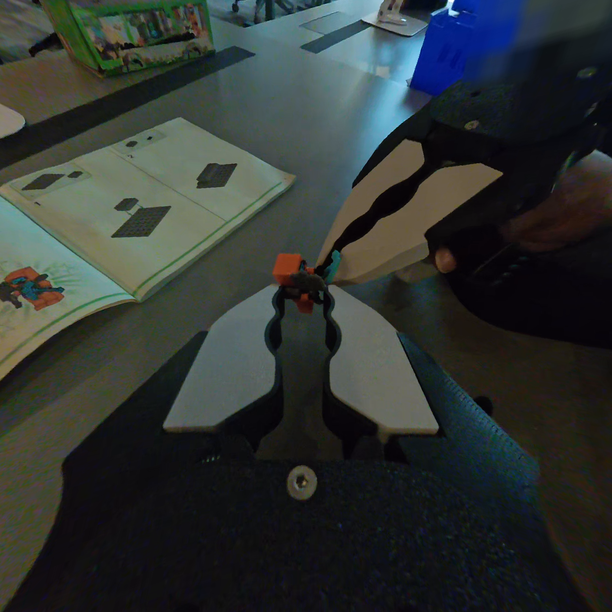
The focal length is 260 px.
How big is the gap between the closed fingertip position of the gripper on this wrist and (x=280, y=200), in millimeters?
159

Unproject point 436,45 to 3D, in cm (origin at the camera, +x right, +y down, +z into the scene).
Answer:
(23.0, -45.8, 45.2)

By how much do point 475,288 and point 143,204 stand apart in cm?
30.9

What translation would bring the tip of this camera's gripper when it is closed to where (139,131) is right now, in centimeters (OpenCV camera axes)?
(-19.1, -19.2, 15.2)

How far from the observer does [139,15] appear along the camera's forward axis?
0.338 metres

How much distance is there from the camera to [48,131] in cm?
27.6

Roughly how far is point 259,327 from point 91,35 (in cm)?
47.5

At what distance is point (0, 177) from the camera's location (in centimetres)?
23.5

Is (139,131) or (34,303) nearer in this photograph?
(34,303)

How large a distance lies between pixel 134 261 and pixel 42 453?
131 millimetres

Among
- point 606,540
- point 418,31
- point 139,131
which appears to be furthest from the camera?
point 418,31

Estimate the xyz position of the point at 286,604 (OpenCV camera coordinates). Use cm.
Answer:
(-0.3, 4.2, 3.6)

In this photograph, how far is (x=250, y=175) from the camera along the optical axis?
0.905 ft

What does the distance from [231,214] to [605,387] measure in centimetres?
34.1

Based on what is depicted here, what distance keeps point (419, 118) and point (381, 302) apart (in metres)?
0.125

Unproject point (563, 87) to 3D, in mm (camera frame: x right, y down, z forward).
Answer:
(110, -94, 110)

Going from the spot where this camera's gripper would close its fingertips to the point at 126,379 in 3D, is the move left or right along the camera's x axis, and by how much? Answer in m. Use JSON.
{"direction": "left", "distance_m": 0.113}

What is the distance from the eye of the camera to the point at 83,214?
0.221 metres

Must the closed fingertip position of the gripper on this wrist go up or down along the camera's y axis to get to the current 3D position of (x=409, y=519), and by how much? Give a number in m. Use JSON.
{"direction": "down", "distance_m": 0.046}

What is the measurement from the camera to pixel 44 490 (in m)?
0.132

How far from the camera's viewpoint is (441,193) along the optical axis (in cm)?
12.2

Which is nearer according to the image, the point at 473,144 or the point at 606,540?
the point at 473,144

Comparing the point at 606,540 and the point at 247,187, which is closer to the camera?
the point at 606,540

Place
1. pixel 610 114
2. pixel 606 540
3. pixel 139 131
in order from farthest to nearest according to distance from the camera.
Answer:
pixel 139 131 > pixel 606 540 > pixel 610 114

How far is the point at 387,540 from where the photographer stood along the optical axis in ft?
0.139

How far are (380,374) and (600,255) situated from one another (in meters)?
0.222

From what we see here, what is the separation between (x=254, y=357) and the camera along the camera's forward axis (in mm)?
82
